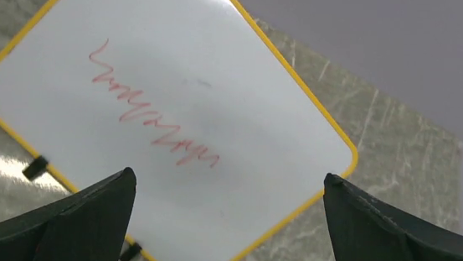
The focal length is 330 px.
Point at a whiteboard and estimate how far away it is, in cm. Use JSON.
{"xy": [143, 70], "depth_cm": 34.5}
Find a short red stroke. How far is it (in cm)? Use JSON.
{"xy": [139, 109], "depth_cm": 35.6}
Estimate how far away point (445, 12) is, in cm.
51.0
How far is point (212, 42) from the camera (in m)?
0.34
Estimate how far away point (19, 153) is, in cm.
38.2
